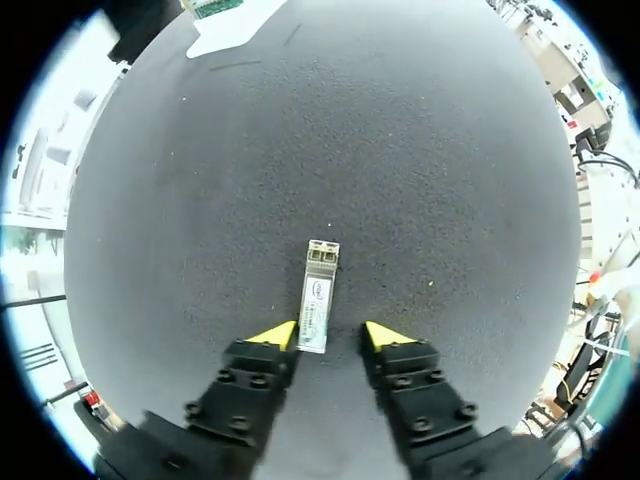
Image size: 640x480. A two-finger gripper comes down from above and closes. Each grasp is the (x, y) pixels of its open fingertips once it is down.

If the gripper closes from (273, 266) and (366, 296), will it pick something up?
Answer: Yes

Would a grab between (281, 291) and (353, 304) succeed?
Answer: Yes

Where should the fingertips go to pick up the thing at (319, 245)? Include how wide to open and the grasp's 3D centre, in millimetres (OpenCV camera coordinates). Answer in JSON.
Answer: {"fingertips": [[280, 293], [354, 303]], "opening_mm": 37, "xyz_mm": [-6, 27, 100]}

